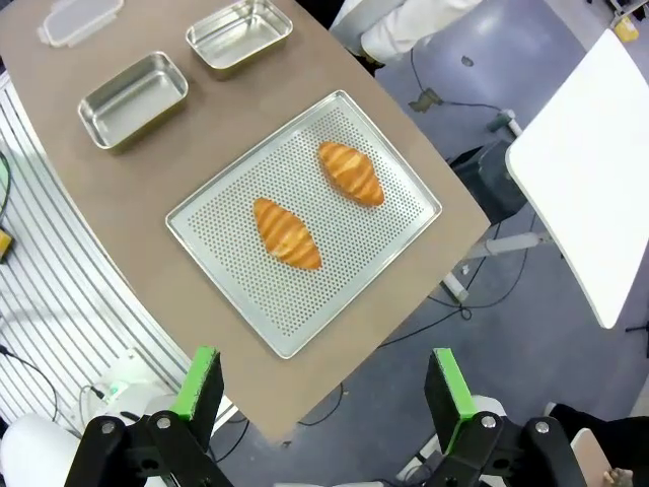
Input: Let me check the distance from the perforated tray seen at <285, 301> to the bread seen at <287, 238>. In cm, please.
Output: ~10.8 cm
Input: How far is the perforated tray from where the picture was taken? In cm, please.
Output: ~60.0 cm
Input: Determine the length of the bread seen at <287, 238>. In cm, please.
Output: ~12.4 cm
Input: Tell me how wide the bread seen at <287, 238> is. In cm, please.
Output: ~7.0 cm
